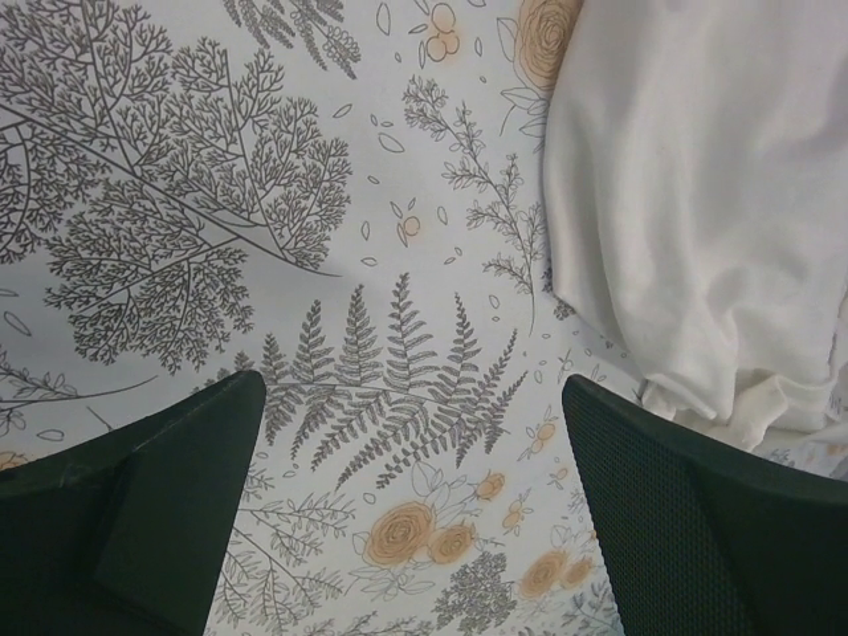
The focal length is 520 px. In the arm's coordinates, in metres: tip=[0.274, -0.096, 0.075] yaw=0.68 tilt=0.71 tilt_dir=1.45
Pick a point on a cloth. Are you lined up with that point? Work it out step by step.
Cloth: at (696, 151)
Where the gripper would land if lowered vertically: (326, 316)
Offset right in the image ~ 0.156 m
Offset up in the image ~ 0.056 m
Image right, in the arm's axes = (cos(yaw), sin(yaw)) = (cos(0.68), sin(0.68)) = (0.778, 0.629)
Image up, in the arm's axes = (-sin(yaw), cos(yaw)) = (-0.629, 0.778)
Move = offset right * image right + offset up * image up = 0.156 * (0.778, 0.629) + 0.056 * (-0.629, 0.778) = (0.086, 0.142) m
Target = tip + move = (0.274, -0.096) + (0.086, 0.142) = (0.360, 0.046) m
Length of the move = sqrt(0.086**2 + 0.142**2) = 0.166 m
Lined up (within 0.02 m)? 0.166 >= 0.02, so no
